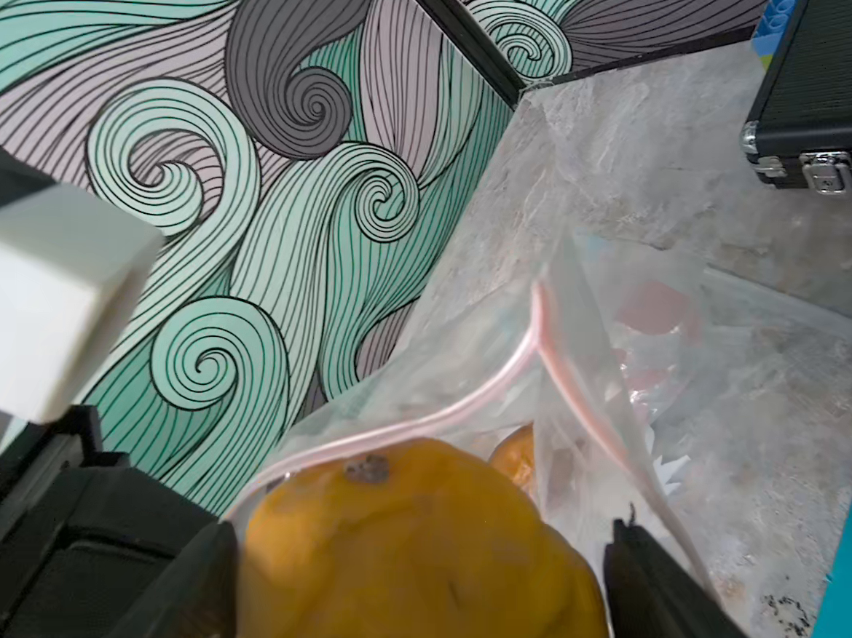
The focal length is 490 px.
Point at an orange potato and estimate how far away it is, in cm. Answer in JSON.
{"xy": [416, 583], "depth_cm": 7.3}
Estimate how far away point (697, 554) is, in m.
0.306
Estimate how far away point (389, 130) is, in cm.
70.5
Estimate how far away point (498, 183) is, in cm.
67.5
